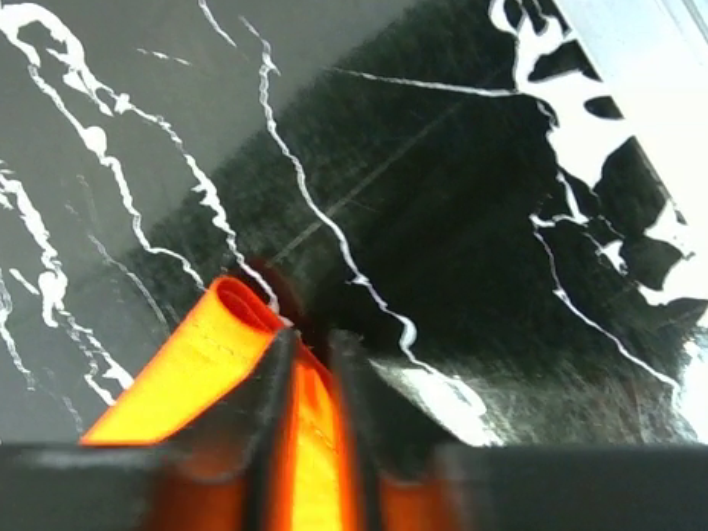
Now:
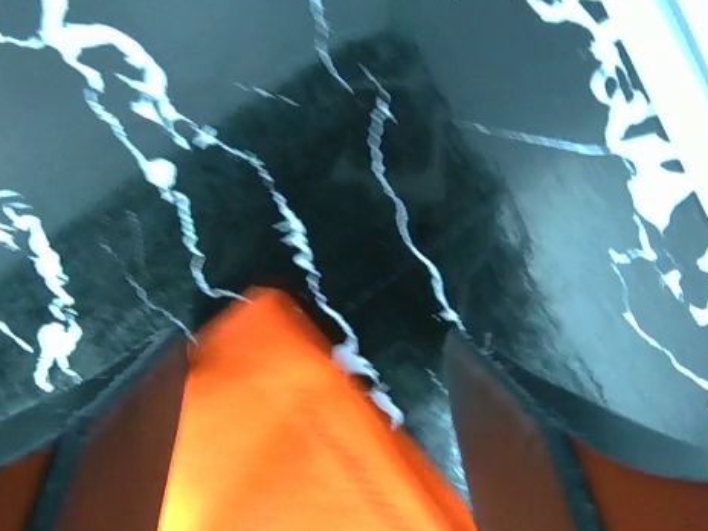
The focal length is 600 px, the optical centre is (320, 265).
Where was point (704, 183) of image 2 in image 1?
[646, 129]
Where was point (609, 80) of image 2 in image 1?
[509, 0]
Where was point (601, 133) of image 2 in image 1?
[509, 74]
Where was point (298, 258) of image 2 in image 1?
[215, 219]
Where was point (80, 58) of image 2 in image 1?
[19, 37]
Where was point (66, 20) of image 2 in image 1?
[3, 2]
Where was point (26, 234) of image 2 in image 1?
[15, 196]
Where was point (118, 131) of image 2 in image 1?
[58, 103]
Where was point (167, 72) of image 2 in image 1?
[83, 42]
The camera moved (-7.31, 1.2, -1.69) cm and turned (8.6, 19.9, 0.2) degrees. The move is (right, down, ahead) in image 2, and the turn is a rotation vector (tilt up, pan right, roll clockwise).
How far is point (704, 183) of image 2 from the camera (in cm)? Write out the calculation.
Same point in image 1: (646, 129)
Lens distortion: small
With the camera's turn undone = (646, 129) rotated by (-8.6, -19.9, -0.2) degrees = (407, 231)
Parallax in x = 407 - 704 = -297 px
Pixels from centre = 407 - 320 = 87 px
Depth = (focal length * move right - pixels from centre * move ahead) / parallax = (600 * (-7.31) - 87 * (-1.69)) / (-297) = (-4386 - (-147.03)) / (-297) = -4238.97 / (-297) = 14.3 cm
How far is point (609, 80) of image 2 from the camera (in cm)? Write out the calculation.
Same point in image 1: (509, 0)
Lens distortion: small
With the camera's turn undone = (509, 0) rotated by (-8.6, -19.9, -0.2) degrees = (290, 111)
Parallax in x = 290 - 609 = -319 px
Pixels from centre = 290 - 320 = -30 px
Depth = (focal length * move right - pixels from centre * move ahead) / parallax = (600 * (-7.31) - (-30) * (-1.69)) / (-319) = (-4386 - 50.7) / (-319) = -4436.7 / (-319) = 13.9 cm
